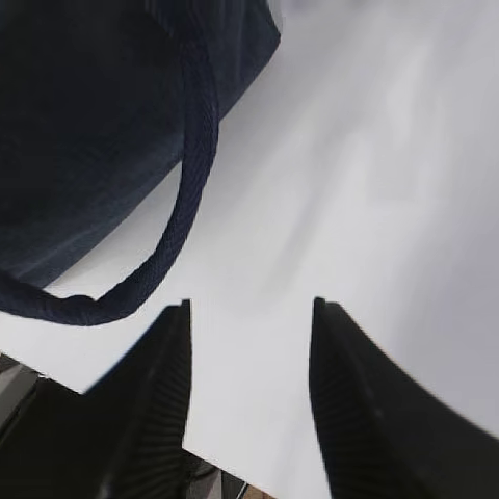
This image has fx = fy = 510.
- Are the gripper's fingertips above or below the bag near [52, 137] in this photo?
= below
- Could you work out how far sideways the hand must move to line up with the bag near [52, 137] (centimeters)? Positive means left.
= +7.8
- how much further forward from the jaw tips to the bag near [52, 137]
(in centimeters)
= 10.8
